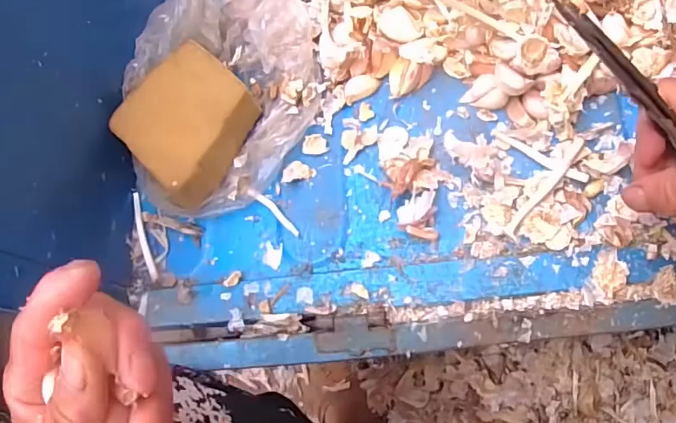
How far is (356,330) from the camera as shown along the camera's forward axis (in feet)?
1.074

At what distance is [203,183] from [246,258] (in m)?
0.060

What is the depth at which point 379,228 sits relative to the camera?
0.348m

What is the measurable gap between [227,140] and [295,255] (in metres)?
0.094

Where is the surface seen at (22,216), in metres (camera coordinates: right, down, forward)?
(-0.191, -0.002, 0.279)

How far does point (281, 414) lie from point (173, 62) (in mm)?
265

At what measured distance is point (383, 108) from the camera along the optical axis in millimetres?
373

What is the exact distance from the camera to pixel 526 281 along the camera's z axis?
31.5 centimetres

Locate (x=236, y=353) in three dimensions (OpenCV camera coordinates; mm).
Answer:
(-70, 92, 345)

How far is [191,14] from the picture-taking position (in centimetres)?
38.3

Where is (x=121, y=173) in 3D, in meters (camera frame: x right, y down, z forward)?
(-0.169, -0.031, 0.390)

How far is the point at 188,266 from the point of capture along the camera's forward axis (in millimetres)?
374

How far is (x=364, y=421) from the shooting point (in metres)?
0.608

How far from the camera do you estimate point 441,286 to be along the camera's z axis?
0.327 meters

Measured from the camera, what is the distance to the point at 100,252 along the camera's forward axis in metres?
0.349
